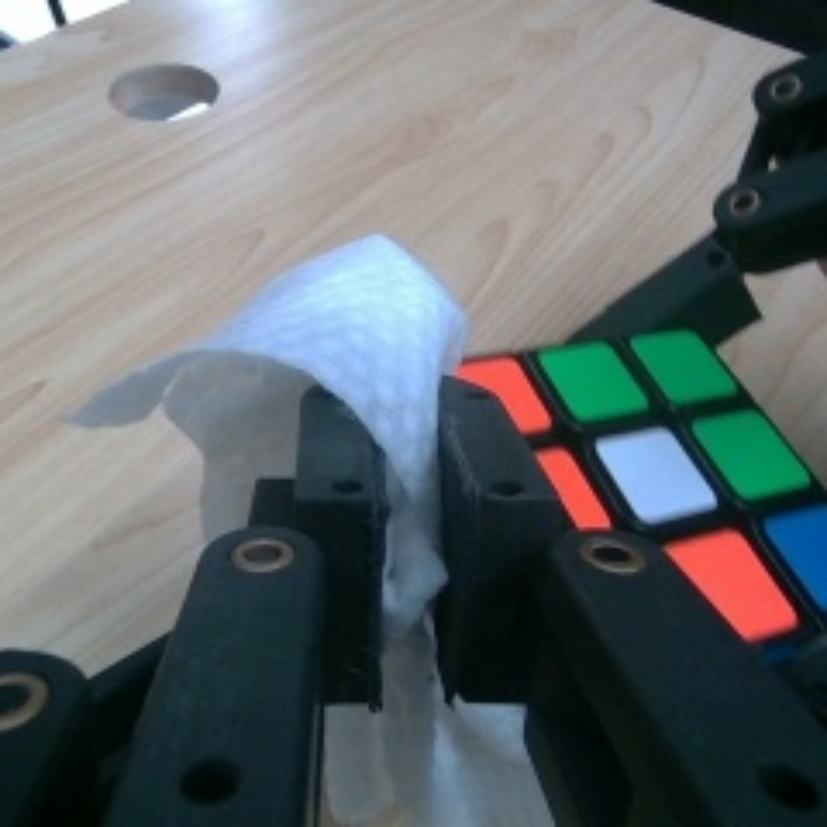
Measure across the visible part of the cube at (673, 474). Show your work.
Actual size ≈ 5.4 cm
Edge pixels: (568, 343), (799, 631)
Apparent size = sqrt((799 - 568)^2 + (631 - 343)^2) = 369 px
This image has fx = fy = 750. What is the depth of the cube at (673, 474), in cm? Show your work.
Depth = focal length * actual size / apparent size = 750 * 5.4 / 369 = 11.0 cm
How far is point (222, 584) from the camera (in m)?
0.066
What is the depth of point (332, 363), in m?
0.091
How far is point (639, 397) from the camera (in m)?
0.121
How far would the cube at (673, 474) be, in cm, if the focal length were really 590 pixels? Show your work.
Depth = focal length * actual size / apparent size = 590 * 5.4 / 369 = 8.6 cm
